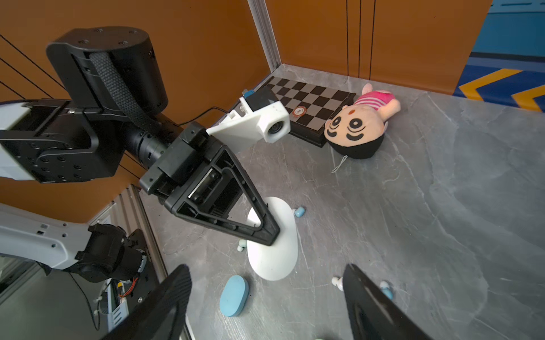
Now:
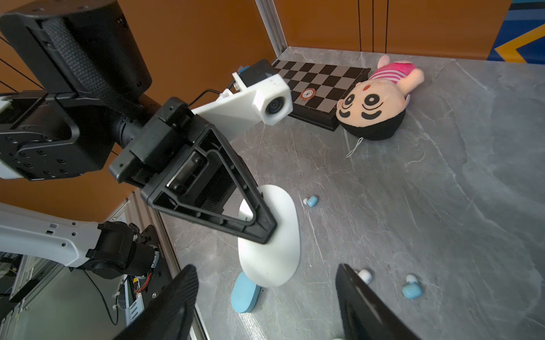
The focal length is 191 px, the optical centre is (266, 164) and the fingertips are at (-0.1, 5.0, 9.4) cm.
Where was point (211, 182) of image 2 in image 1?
[222, 194]
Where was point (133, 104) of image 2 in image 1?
[155, 122]
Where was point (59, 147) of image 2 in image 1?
[79, 155]
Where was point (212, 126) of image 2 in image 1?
[226, 147]
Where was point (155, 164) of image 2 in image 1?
[179, 178]
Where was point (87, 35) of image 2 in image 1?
[124, 65]
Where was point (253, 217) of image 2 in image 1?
[260, 223]
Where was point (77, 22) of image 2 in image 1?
[118, 55]
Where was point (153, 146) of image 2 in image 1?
[179, 164]
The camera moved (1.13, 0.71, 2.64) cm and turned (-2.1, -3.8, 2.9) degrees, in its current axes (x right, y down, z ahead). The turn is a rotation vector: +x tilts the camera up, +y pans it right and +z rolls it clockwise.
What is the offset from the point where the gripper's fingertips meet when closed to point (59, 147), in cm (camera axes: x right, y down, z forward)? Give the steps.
Match in image 1: (79, 155)
Lens distortion: small
Without the rotation = (79, 155) rotated by (2.1, 3.8, -2.9) degrees = (102, 157)
Disparity in x = 102 − 59 = 43 px
Pixels from centre = 102 − 266 = -164 px
Depth = (focal length × move right − pixels from centre × move ahead) ÷ disparity = (191 × 1.13 − (-164) × 2.64) ÷ 43 = (215.83 − (-432.96)) ÷ 43 = 648.79 ÷ 43 = 15.1 cm
Right of the camera = (x − centre x) × depth ÷ focal length = (59 − 266) × 15.1 ÷ 191 = -16.4 cm
Down from the camera = (y − centre y) × depth ÷ focal length = (147 − 164) × 15.1 ÷ 191 = -1.3 cm
From the fingertips = (right, down, depth) − fingertips = (-16.4, -1.3, 15.1) − (-0.1, 5.0, 9.4) = (-16.3, -6.3, 5.7) cm
Between the fingers? no
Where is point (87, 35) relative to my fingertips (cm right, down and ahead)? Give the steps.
Match in image 1: (124, 65)
Lens distortion: small
Without the rotation = (124, 65) rotated by (2.1, 3.8, -2.9) degrees = (136, 68)
Disparity in x = 136 − 87 = 49 px
Pixels from centre = 136 − 266 = -130 px
Depth = (focal length × move right − pixels from centre × move ahead) ÷ disparity = (191 × 1.13 − (-130) × 2.64) ÷ 49 = (215.83 − (-343.2)) ÷ 49 = 559.03 ÷ 49 = 11.4 cm
Right of the camera ≈ -10.7 cm
Down from the camera ≈ -7.2 cm
From the fingertips = (right, down, depth) − fingertips = (-10.7, -7.2, 11.4) − (-0.1, 5.0, 9.4) = (-10.6, -12.2, 2.0) cm
Between the fingers? no
